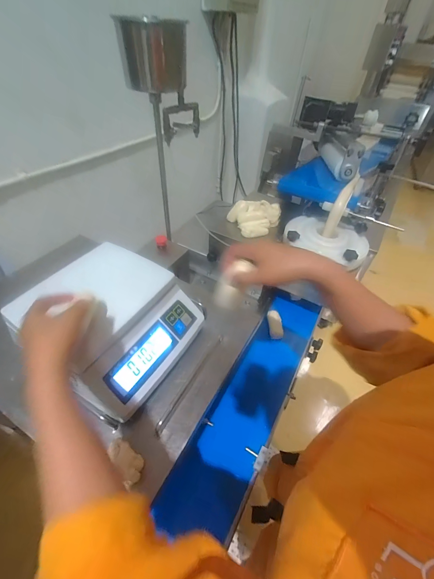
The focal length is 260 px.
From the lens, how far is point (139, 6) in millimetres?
1197

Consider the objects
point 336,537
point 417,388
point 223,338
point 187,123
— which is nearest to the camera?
point 336,537

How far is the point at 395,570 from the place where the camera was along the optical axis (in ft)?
0.460

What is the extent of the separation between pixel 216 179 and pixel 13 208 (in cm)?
152.6

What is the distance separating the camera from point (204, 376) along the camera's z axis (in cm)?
50.1

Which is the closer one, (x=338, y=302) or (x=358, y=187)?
(x=338, y=302)

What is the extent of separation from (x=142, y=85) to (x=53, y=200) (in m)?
0.686

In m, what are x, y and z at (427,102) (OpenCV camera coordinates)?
(1.628, -1.443, 2.010)

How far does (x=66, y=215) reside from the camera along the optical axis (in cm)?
108.2

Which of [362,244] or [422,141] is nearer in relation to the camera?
[362,244]

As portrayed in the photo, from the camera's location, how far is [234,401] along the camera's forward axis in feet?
2.238

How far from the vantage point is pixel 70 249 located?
0.755 metres

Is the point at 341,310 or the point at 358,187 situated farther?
the point at 358,187

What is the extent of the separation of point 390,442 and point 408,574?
79 millimetres

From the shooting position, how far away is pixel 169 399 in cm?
46.5

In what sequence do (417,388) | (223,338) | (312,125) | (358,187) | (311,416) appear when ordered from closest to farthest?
(417,388) < (223,338) < (358,187) < (312,125) < (311,416)

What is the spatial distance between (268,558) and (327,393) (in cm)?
135.3

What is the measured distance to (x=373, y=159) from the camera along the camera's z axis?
2067 millimetres

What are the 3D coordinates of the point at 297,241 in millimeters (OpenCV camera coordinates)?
(261, -156, 844)

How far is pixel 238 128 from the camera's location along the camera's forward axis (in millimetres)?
1883

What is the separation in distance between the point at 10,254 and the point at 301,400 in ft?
5.109

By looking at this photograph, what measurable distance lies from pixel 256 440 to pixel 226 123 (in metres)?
1.940

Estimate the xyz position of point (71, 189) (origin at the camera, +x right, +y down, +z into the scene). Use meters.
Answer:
(-0.588, -0.401, 1.047)
